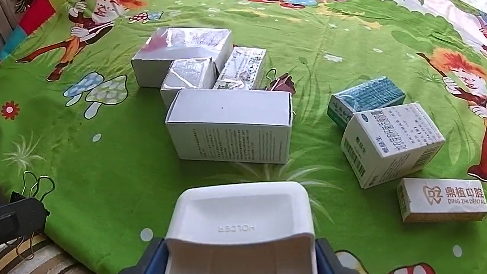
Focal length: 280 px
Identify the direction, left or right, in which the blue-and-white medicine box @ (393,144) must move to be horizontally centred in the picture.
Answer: Left.
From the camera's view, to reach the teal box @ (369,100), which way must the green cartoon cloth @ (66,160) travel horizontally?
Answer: Right.
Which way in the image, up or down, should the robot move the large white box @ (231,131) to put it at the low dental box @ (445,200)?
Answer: Down.
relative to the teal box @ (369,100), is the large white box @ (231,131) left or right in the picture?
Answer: Left.
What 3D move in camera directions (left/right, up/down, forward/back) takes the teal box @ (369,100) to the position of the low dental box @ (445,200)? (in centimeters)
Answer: Right: 4.5 centimeters; down: 7.7 centimeters; back: 4.0 centimeters.
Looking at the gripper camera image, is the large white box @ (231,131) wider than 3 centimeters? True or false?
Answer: True.
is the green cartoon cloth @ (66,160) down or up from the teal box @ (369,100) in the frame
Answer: Down.
